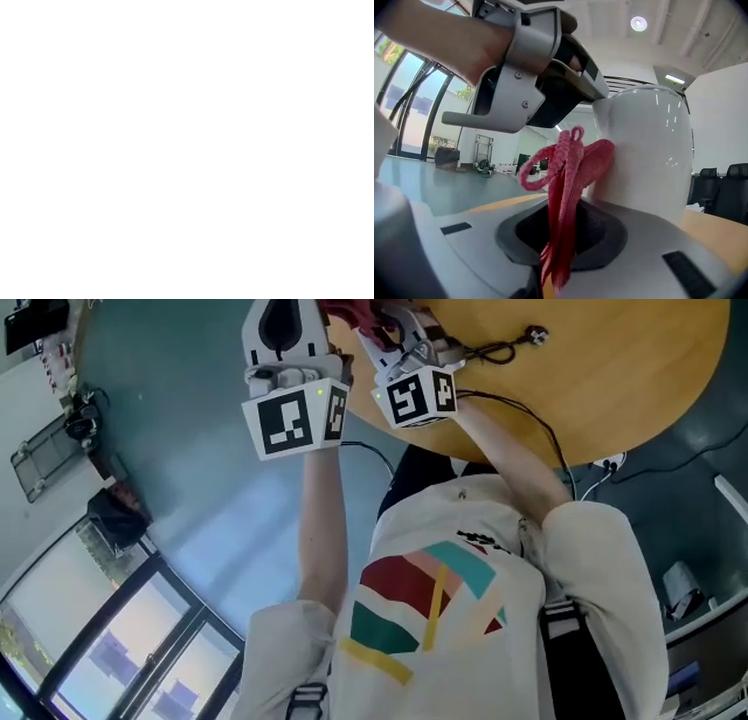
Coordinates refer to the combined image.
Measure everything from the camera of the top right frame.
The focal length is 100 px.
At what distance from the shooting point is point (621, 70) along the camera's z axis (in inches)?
100.68

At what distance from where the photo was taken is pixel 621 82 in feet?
8.067

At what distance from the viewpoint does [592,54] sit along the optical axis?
286.9cm

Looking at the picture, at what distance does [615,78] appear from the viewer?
8.233 ft

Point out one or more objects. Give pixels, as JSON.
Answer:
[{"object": "cloth", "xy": [566, 171]}]

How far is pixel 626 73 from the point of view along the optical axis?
8.230 ft
